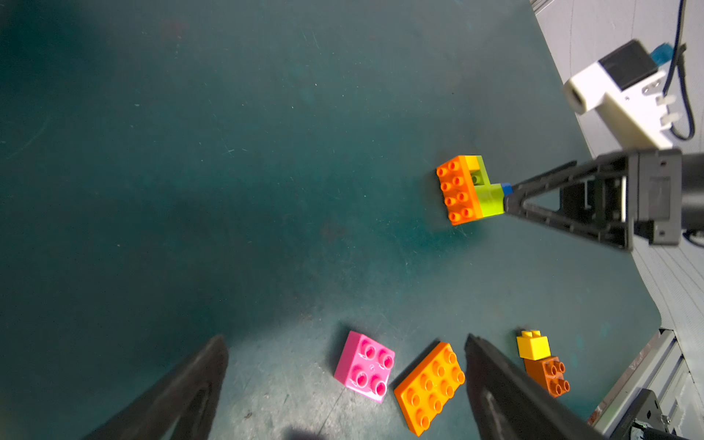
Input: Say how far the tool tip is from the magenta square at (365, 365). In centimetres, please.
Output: 9
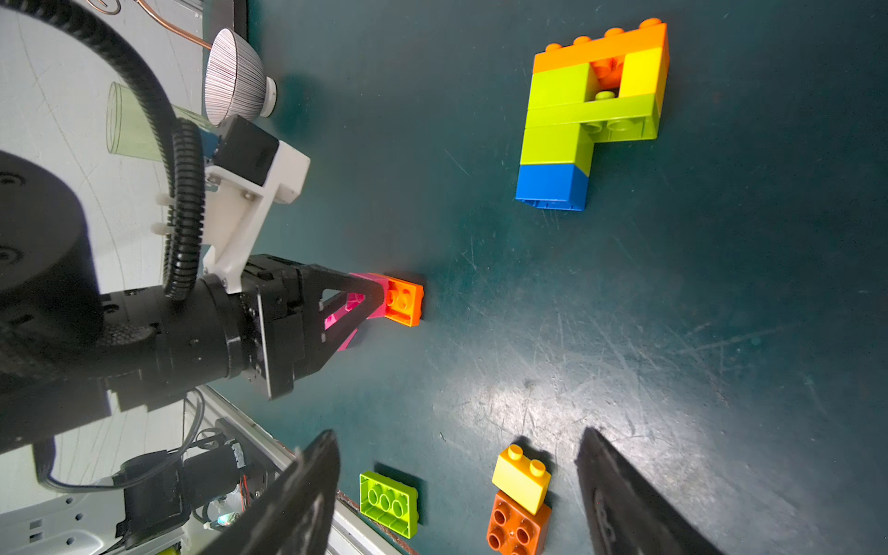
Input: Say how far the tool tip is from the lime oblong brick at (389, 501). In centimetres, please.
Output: 23
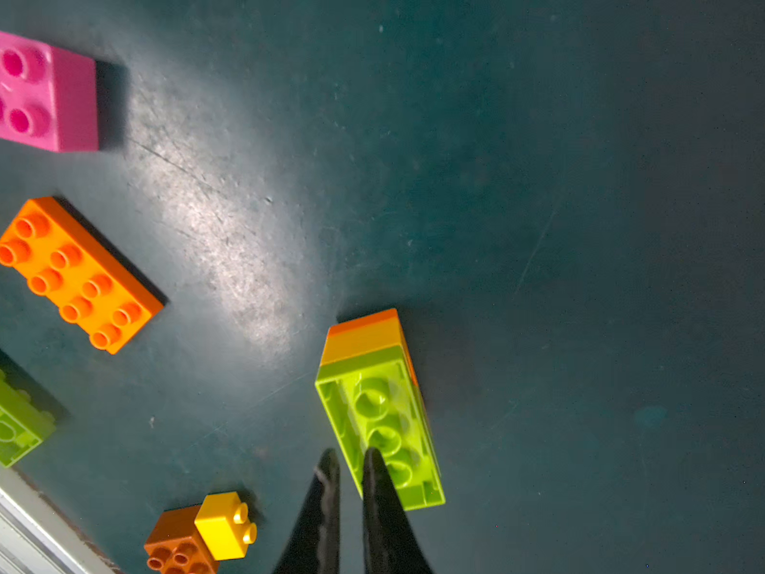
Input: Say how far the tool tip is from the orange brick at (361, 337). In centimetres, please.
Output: 5
